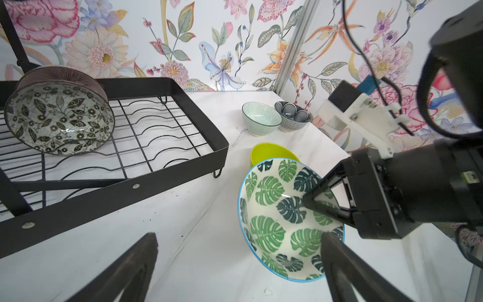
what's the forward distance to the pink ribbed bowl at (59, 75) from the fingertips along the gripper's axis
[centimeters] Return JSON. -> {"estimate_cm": 22.2}
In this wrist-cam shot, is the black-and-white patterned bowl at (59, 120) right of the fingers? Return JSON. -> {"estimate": false}
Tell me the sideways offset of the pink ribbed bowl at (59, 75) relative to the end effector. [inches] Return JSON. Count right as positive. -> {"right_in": -10.8}
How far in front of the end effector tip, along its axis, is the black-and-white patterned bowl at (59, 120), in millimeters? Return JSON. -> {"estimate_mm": 220}
